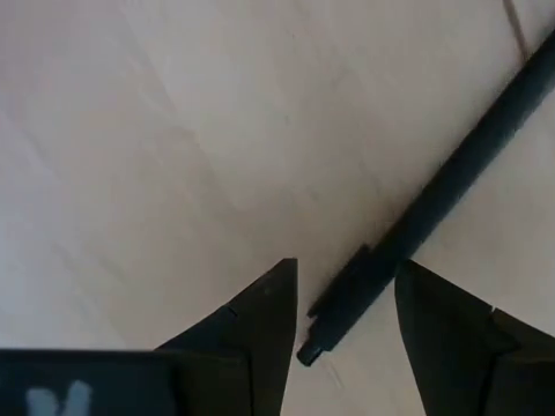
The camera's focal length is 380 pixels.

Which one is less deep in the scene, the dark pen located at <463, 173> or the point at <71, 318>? Pretty sure it's the dark pen located at <463, 173>.
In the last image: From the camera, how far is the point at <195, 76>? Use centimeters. I'd estimate 11.6 cm.
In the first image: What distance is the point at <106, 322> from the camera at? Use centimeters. Its depth is about 13.4 cm.
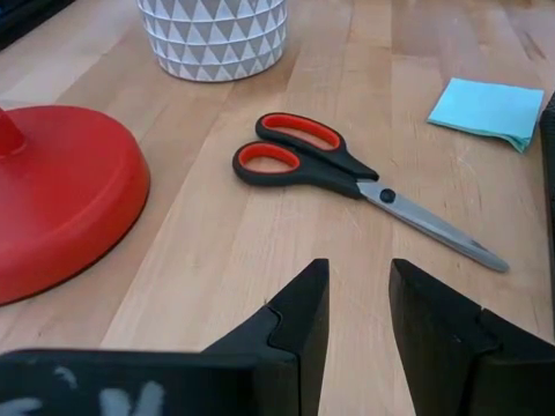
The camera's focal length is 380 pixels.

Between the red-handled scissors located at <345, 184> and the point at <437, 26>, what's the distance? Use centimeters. Looks like 29.2 cm.
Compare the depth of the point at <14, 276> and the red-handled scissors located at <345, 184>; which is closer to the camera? The point at <14, 276> is closer to the camera.
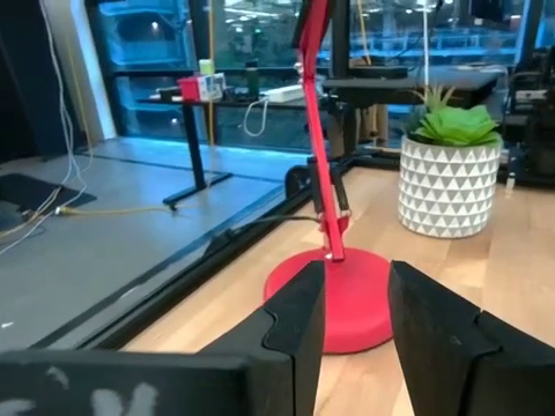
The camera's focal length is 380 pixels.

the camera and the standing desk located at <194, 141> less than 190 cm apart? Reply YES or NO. NO
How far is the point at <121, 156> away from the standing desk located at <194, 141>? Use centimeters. It's about 152.7 cm.
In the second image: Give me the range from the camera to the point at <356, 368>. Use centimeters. That's 17.1 cm.
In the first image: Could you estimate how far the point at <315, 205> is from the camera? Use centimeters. The point at <315, 205> sits about 11.5 cm away.
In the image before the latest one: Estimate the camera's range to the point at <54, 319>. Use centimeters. Around 19.7 cm.
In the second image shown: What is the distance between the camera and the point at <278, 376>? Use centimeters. Its depth is about 4.5 cm.
